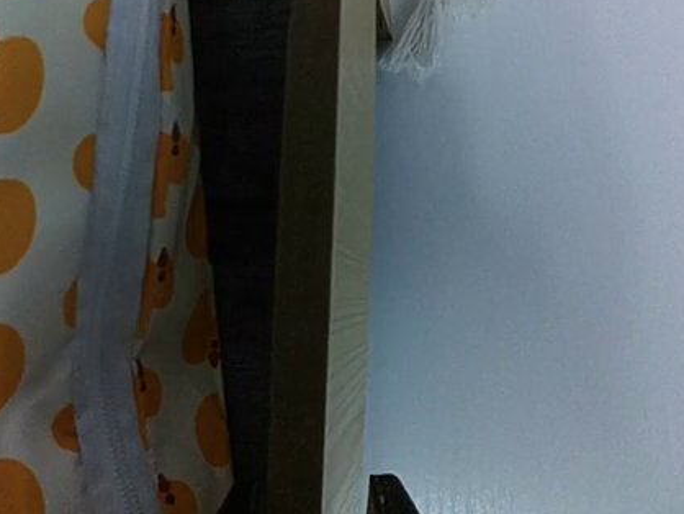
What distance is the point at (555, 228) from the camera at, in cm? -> 19 cm
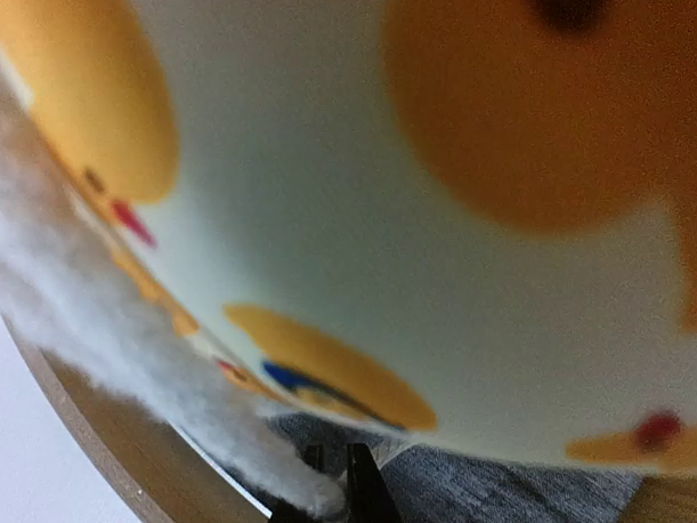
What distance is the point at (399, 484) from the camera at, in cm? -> 11 cm
